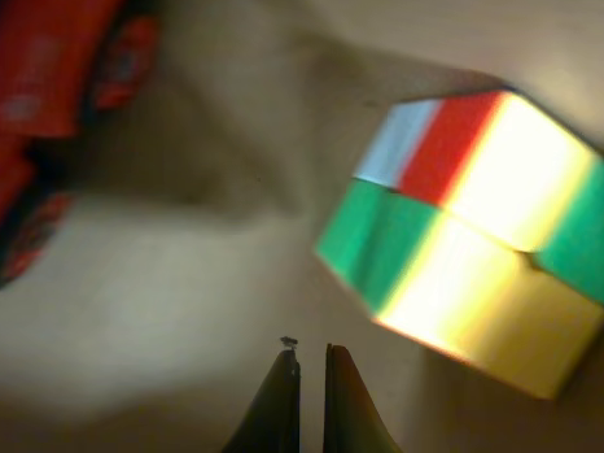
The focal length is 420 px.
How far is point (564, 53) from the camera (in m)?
0.060
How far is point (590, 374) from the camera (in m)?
0.090
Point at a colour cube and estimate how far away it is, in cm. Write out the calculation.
Pixel: (493, 232)
Edge pixels: (420, 340), (557, 124)
Size in pixels = √((557 - 420)² + (340 - 124)²) = 256 px
Real size ≈ 4.9 cm
Depth = focal length · real size / size in pixels = 420 · 4.9 / 256 = 8.0 cm
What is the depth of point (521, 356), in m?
0.089
